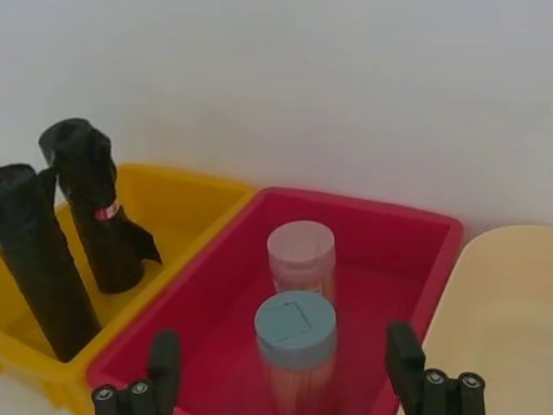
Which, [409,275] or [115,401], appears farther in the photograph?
[409,275]

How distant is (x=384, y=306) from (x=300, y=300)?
122mm

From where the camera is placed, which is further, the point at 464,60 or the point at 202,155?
the point at 202,155

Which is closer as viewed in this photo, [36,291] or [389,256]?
[36,291]

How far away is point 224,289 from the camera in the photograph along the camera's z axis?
407 mm

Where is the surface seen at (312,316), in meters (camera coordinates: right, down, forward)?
(0.021, 0.066, 0.294)

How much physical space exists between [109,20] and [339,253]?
30.7cm

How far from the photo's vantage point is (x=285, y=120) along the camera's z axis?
0.43m

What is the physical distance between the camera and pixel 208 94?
18.06 inches

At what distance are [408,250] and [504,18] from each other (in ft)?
0.60

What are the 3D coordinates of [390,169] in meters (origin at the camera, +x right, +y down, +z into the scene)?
(0.093, -0.031, 0.407)

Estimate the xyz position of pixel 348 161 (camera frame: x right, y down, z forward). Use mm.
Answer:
(61, -38, 423)

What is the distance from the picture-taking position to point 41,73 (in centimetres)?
55.9

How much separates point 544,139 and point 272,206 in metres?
0.22

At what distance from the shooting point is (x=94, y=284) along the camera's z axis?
467 mm

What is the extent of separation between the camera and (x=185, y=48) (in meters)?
0.44

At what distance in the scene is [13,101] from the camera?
24.33 inches

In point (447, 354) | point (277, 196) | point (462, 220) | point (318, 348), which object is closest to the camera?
point (318, 348)

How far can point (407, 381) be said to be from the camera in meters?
0.15

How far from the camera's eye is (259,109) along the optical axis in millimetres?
440

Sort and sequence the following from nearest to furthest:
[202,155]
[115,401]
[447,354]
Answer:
[115,401]
[447,354]
[202,155]

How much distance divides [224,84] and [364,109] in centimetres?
13.1

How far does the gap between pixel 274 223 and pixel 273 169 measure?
0.05m
